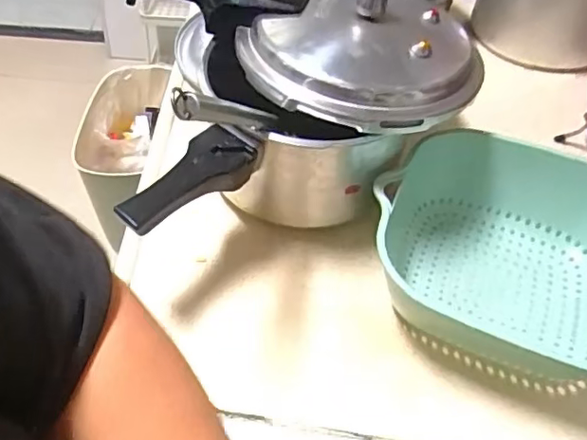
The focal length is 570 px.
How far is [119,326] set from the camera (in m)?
0.296

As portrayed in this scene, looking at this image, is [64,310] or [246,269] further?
[246,269]

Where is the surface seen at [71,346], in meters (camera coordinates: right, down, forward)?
(-0.112, 0.064, 0.272)

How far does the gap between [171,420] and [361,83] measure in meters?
0.327

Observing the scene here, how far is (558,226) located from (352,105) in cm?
27.1

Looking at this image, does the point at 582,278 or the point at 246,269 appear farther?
the point at 582,278

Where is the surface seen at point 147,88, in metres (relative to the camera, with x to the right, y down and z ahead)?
(-0.264, -0.237, 0.986)

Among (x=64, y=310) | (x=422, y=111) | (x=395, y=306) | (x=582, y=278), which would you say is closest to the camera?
(x=64, y=310)

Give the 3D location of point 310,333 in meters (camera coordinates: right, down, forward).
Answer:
(0.010, 0.103, 0.541)

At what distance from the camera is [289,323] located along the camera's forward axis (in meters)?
0.543

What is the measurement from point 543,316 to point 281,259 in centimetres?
24.1

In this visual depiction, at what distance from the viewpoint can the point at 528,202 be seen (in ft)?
2.127

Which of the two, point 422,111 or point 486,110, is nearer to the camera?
point 422,111

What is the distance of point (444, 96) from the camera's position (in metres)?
0.519

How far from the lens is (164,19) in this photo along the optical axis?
71.64 inches

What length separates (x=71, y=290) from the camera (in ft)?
0.917

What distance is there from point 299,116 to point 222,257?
16.4 centimetres

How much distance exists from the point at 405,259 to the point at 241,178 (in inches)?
7.46

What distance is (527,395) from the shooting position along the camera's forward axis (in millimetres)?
543

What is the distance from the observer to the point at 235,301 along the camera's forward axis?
54.2cm

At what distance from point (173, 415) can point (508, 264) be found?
440 millimetres

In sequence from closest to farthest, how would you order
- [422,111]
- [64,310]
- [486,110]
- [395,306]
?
[64,310] → [422,111] → [395,306] → [486,110]

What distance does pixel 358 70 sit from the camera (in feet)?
1.688
